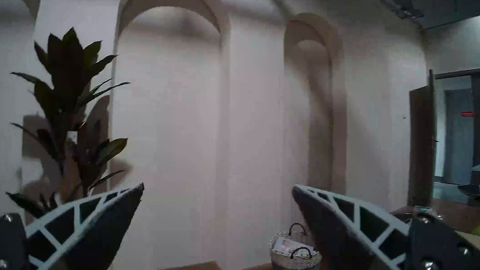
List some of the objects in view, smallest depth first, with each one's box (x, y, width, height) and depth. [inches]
green potted plant: [7, 28, 122, 190]; 42.9 in
brown wooden door: [407, 70, 29, 136]; 116.9 in

